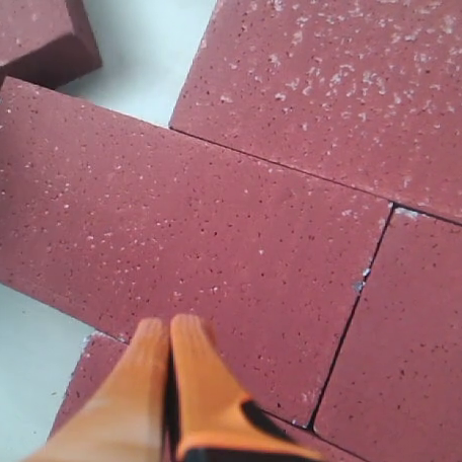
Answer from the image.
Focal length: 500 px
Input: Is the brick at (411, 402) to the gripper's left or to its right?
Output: Right, I think.
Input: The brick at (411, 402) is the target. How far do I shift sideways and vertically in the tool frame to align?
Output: Go 112 millimeters right and 89 millimeters down.
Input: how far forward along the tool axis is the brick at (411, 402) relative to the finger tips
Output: It's 88 millimeters.
